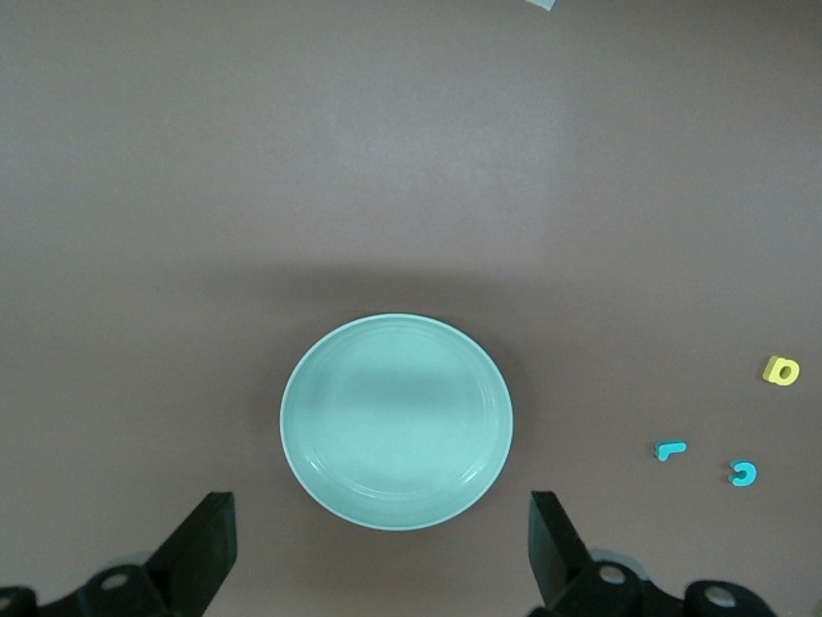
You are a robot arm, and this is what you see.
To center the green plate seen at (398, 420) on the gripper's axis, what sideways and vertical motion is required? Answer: left by 0.5 cm / down by 5.8 cm
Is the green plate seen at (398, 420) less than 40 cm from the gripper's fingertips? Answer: yes
